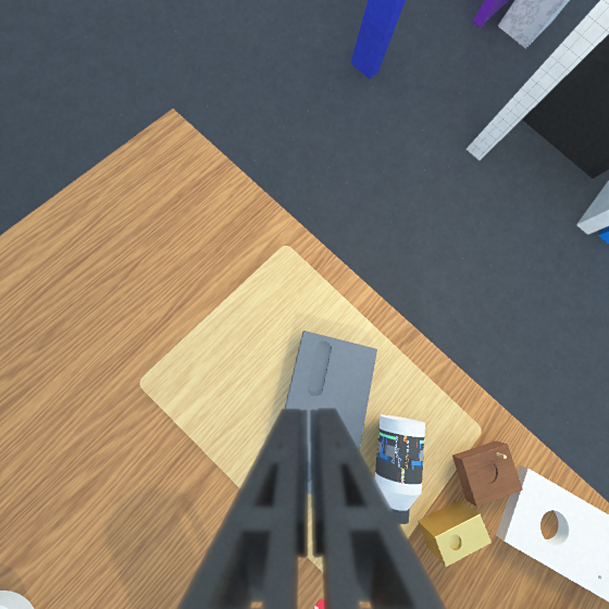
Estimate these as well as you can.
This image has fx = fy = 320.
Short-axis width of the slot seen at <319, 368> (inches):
0.8 inches
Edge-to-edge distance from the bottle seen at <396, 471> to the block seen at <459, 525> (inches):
1.1 inches
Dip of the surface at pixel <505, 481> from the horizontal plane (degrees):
0 deg
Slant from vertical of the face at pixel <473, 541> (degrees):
90 deg
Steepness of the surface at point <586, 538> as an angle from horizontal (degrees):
0 deg
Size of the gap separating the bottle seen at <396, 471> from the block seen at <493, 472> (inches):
2.2 inches
